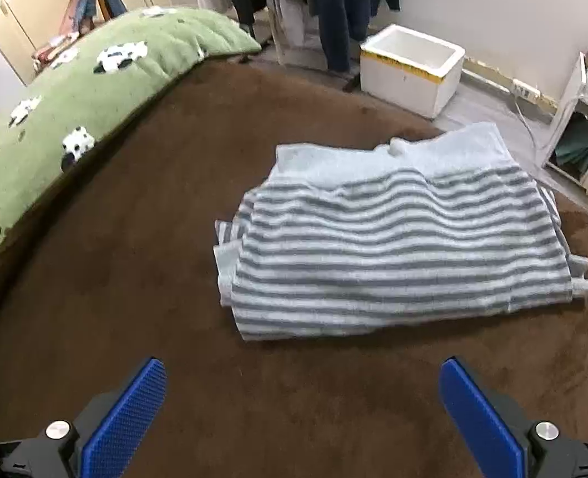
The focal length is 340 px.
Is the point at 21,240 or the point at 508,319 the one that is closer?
the point at 508,319

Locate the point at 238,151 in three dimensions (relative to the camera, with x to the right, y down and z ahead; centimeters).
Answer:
(-9.3, -14.7, 55.6)

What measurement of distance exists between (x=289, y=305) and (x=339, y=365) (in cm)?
9.3

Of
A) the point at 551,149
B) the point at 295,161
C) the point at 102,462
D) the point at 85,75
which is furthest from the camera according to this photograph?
the point at 551,149

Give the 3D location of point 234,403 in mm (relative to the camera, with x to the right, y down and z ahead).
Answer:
(-73, 199, 374)

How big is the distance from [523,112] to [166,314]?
143.0cm

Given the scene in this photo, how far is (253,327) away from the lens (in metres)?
0.39

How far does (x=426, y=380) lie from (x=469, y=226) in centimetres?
18.9

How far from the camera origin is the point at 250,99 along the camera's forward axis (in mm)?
608

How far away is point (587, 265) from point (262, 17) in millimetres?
1477

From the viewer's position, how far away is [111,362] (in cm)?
42.2

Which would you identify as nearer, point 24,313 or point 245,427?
point 245,427

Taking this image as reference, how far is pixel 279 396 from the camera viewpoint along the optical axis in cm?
37.0

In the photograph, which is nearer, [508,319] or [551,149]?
[508,319]

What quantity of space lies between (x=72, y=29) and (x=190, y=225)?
1639 millimetres

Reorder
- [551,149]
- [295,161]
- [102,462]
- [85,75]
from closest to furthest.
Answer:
1. [102,462]
2. [295,161]
3. [85,75]
4. [551,149]

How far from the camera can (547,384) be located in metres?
0.30

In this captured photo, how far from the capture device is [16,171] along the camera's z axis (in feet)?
1.62

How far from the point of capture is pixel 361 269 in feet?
1.20

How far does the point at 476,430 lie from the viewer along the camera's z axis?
0.08 meters

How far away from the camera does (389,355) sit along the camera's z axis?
36.8 cm

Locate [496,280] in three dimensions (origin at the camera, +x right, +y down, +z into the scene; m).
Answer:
(0.235, 0.044, 0.343)

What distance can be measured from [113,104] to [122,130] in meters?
0.07
